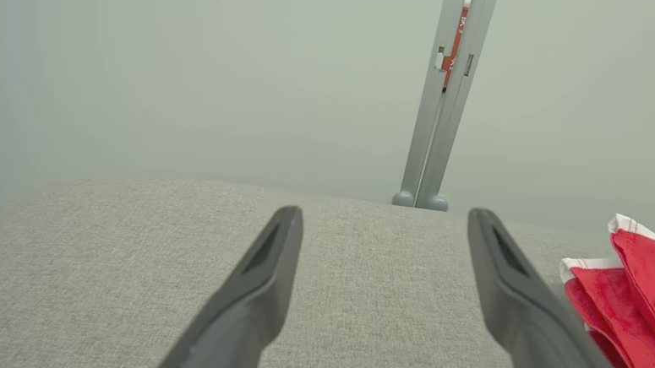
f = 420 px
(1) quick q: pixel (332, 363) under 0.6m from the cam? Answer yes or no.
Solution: Yes
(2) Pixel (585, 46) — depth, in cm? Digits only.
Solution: 62.8
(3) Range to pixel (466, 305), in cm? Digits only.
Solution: 30.3
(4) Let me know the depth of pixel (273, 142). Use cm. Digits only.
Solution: 74.2
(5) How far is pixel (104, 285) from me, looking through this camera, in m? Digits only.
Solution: 0.294
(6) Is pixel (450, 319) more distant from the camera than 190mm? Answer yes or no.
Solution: Yes
